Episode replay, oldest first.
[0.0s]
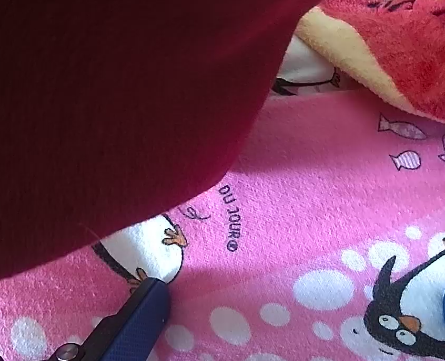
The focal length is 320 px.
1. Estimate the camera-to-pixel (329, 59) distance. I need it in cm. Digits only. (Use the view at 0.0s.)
14.0
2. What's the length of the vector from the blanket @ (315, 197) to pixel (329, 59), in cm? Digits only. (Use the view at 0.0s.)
7.0
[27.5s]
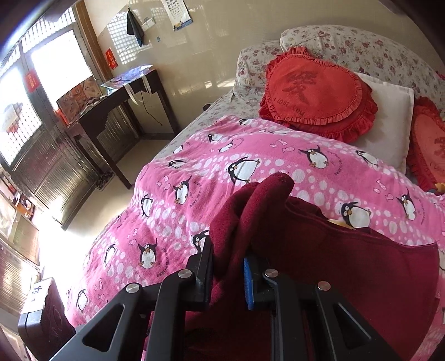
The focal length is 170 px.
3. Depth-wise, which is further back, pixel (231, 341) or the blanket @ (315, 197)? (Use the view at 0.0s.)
blanket @ (315, 197)
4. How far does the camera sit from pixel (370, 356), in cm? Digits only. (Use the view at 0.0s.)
8.3
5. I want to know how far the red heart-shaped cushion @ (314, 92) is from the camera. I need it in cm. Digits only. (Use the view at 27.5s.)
39.7
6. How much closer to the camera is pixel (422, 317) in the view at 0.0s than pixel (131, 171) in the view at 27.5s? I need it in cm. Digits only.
152.9
